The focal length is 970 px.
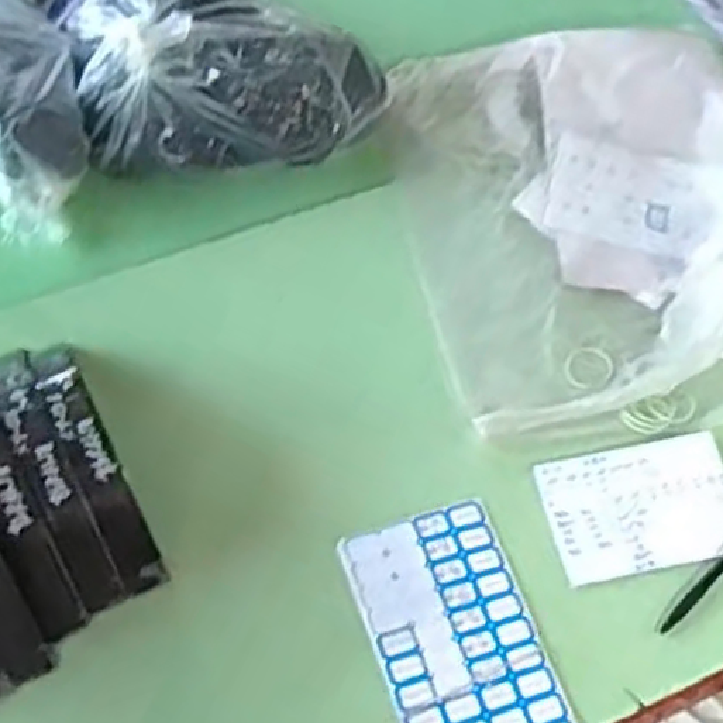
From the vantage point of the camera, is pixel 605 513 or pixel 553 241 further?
pixel 553 241

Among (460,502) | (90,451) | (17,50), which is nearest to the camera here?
(90,451)

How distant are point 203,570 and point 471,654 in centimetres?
21.5

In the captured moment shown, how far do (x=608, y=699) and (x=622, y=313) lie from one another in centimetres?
33.9

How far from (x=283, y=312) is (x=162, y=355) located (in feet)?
0.390

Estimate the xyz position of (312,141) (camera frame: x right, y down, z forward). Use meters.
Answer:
(-0.047, -0.209, 0.913)

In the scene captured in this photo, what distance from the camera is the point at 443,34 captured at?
1225 millimetres

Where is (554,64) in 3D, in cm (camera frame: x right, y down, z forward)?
(19.7, -30.5, 98.4)

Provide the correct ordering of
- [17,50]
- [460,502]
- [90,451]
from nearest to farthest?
1. [90,451]
2. [460,502]
3. [17,50]

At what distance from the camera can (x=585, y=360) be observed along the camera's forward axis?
860mm

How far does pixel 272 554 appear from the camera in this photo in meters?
0.766

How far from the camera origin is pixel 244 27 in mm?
858

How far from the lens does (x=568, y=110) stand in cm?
96.8

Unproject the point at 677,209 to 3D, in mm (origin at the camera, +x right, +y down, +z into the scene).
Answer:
(302, -146, 927)

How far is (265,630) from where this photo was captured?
74.8 centimetres

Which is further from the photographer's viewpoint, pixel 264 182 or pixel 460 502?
pixel 264 182

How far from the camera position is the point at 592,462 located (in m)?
0.813

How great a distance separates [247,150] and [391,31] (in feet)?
1.336

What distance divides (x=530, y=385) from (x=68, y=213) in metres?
0.462

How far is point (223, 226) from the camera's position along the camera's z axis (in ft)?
3.024

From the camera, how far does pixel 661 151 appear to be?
3.141 ft

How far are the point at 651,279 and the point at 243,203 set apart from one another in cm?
39.3

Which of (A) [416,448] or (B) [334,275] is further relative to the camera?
(B) [334,275]
